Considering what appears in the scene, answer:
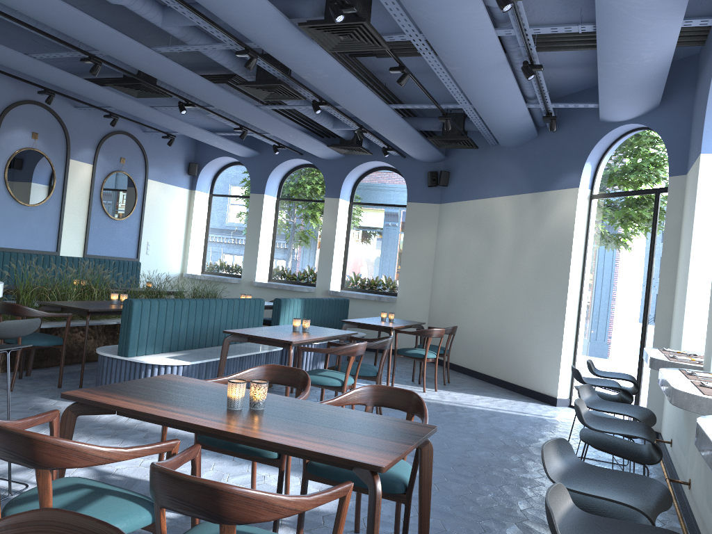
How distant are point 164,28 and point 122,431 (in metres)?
3.87

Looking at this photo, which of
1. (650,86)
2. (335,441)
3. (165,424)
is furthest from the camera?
(650,86)

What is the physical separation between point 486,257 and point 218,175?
633cm

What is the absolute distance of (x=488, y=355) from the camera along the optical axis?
8872 millimetres

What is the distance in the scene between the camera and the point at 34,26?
651 centimetres

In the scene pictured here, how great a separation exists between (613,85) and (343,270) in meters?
6.67

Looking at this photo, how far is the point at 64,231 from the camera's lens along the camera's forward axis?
9.73 meters

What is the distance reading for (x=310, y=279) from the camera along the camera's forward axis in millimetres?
11988

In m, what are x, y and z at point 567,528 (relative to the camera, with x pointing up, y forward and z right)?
(-0.71, 1.68, 0.57)

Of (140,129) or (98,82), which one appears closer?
(98,82)

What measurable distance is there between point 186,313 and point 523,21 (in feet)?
13.0

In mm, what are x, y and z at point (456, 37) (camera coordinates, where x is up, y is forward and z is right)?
(1883, 5068, 826)

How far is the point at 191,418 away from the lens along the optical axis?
7.81 ft

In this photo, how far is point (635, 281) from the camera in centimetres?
685

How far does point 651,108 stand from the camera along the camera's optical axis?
653 centimetres

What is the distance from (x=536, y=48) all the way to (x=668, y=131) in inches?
64.3

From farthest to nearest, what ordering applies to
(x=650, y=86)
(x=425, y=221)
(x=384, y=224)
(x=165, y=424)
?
(x=384, y=224), (x=425, y=221), (x=650, y=86), (x=165, y=424)

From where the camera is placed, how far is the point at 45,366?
21.9 ft

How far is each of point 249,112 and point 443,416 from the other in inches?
192

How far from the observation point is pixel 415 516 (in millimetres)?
3588

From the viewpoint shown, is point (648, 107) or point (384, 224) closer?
point (648, 107)

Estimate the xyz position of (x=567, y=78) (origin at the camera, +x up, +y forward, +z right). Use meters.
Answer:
(2.22, 7.25, 2.48)

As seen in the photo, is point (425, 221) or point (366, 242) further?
point (366, 242)
